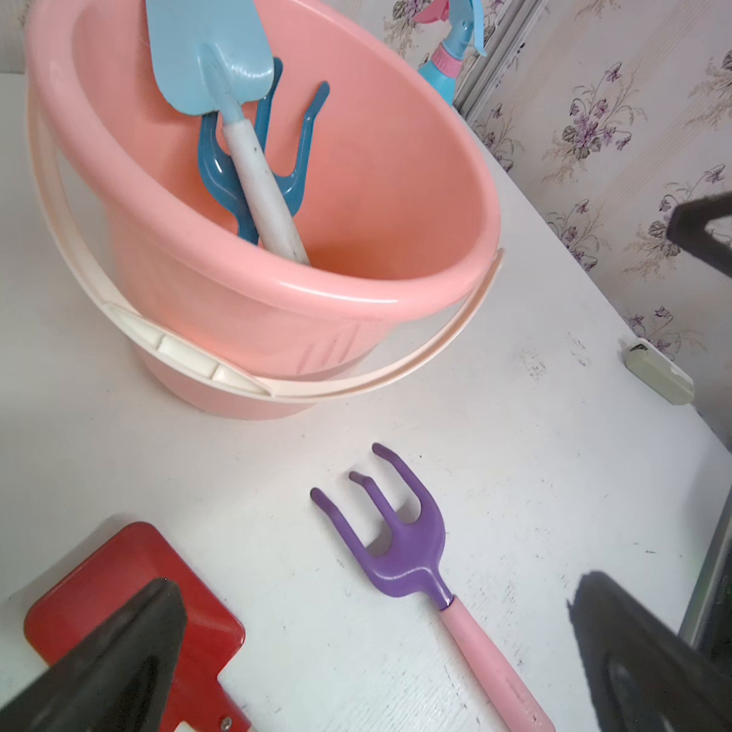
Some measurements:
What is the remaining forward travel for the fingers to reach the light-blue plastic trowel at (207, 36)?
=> 19.7 cm
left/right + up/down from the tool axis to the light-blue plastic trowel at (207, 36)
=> 8.9 cm left and 13.2 cm up
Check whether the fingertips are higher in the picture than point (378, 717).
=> yes
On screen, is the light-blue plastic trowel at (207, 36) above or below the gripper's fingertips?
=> above
